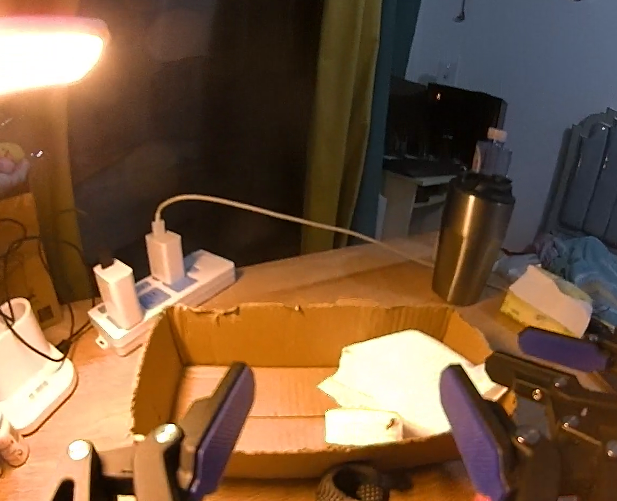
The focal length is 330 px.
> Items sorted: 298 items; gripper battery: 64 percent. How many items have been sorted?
A total of 298 items have been sorted.
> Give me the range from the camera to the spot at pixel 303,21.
Approximately 75.8 centimeters
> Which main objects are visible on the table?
The table holds an open cardboard box, a power strip with chargers, a metallic tumbler, and a packet of tissues, among other items.
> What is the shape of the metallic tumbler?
The tumbler is roughly cylindrical and tapers slightly toward its base.
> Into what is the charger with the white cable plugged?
The charger is plugged into a white power strip.
